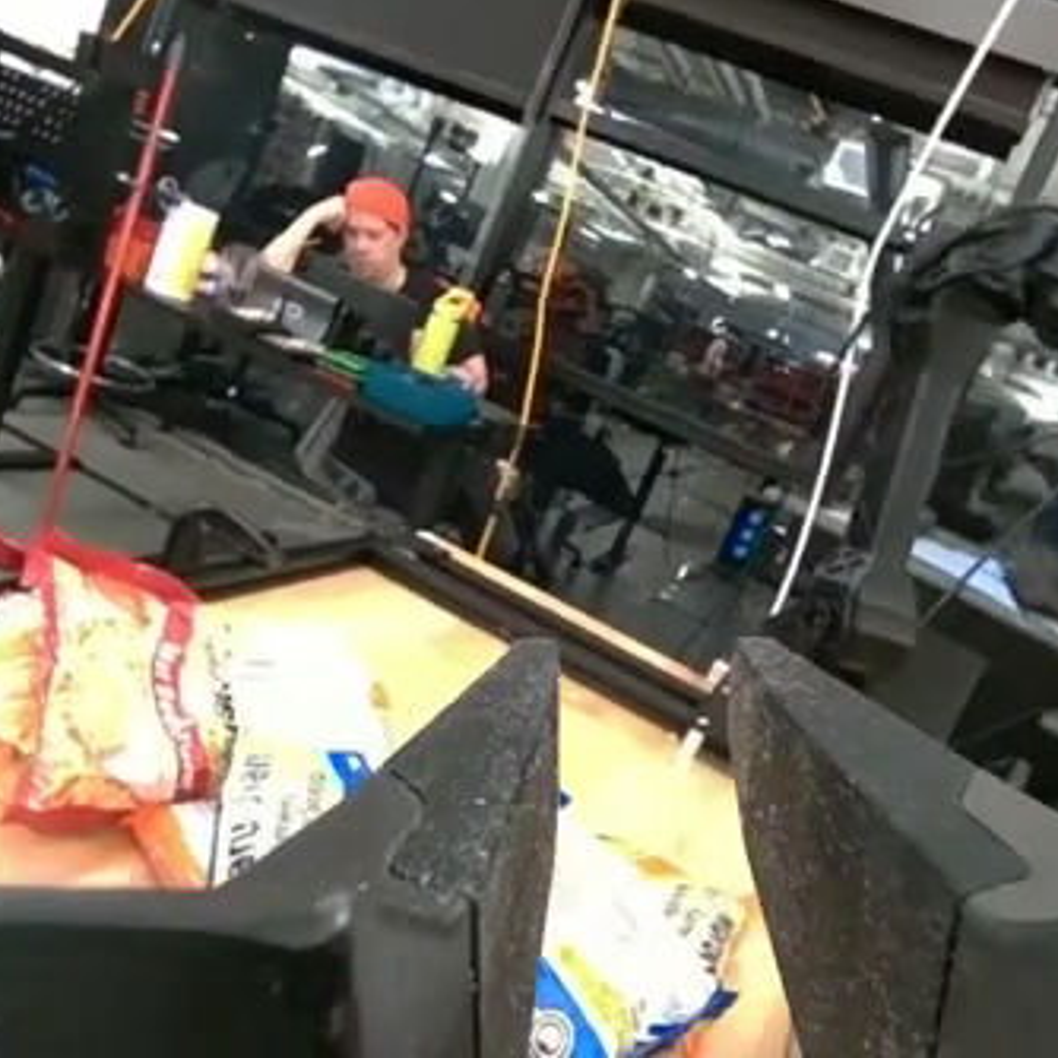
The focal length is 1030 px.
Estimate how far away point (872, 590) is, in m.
0.734
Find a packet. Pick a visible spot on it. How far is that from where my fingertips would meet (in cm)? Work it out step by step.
Where the fingertips would meet: pixel (640, 677), depth ~ 11.0 cm
Packet: pixel (131, 698), depth ~ 42.6 cm
Ahead = object depth - fingertip depth = 42.6 - 11.0 = 31.6 cm
Right of the fingertips ~ -18.2 cm
Down from the fingertips ~ 6.4 cm
Distance = sqrt(ahead**2 + right**2 + down**2) = sqrt(31.6**2 + (-18.2)**2 + 6.4**2) = 37.0 cm
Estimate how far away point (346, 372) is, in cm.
214.9
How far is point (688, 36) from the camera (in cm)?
324.7
